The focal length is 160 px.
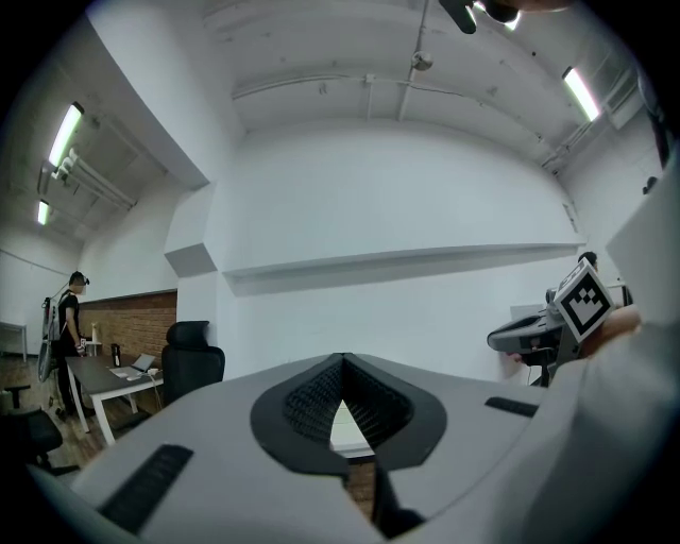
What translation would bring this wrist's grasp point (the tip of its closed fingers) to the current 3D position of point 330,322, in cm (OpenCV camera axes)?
(-7.0, 26.2, 87.5)

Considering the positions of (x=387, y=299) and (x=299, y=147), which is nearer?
(x=387, y=299)

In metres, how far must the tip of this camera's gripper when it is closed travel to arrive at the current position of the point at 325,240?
0.87

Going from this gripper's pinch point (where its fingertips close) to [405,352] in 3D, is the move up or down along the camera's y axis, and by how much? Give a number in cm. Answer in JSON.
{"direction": "down", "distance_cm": 46.3}

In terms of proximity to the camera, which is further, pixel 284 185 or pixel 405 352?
pixel 284 185

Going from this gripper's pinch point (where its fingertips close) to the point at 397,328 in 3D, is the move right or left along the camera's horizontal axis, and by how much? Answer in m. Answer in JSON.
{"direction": "right", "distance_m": 0.360}

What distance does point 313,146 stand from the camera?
3.853ft

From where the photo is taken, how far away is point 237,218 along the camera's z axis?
3.278ft

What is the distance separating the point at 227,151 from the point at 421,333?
2.17 meters

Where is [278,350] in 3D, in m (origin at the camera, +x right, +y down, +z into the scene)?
(-0.398, 0.501, 0.937)

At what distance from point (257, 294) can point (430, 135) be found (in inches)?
85.65

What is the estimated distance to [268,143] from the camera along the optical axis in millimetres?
1212

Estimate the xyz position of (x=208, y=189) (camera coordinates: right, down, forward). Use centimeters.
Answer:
(-95.0, -59.9, 88.5)

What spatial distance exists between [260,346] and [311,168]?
1.34 m

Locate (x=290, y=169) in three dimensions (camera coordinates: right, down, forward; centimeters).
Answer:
(-39.4, -81.1, 110.2)

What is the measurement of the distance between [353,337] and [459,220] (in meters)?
1.10

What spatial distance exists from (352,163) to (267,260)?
963mm

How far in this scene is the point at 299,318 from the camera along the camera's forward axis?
991 mm

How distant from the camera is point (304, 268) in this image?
3.463 ft

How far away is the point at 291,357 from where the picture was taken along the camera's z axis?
0.93 m

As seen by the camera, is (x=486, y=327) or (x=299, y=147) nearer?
(x=486, y=327)

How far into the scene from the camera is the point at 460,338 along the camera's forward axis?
94.3cm

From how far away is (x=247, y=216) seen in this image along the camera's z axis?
1001mm

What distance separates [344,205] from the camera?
100.2 cm

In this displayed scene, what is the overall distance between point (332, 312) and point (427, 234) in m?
0.80
